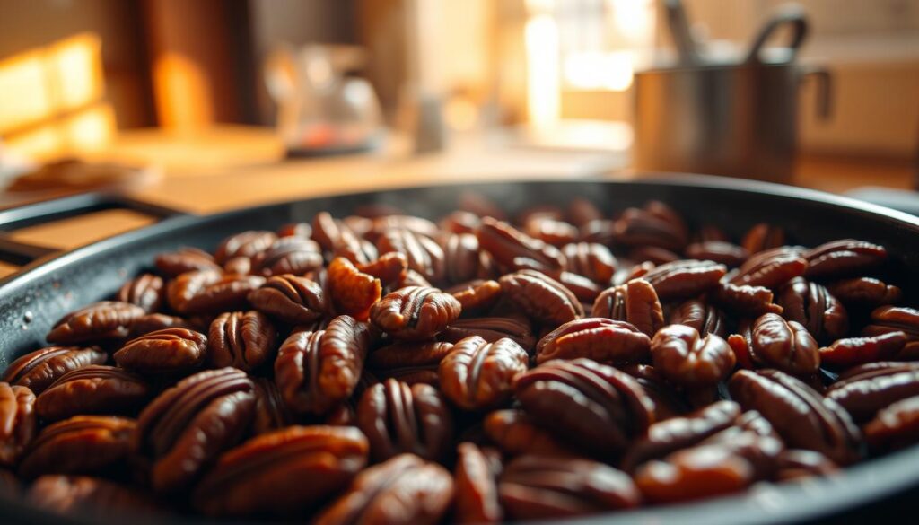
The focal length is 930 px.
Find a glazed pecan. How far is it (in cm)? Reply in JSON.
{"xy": [282, 472], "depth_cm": 16.6}
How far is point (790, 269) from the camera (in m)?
0.221
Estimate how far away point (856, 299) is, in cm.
21.9
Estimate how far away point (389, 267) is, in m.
0.223
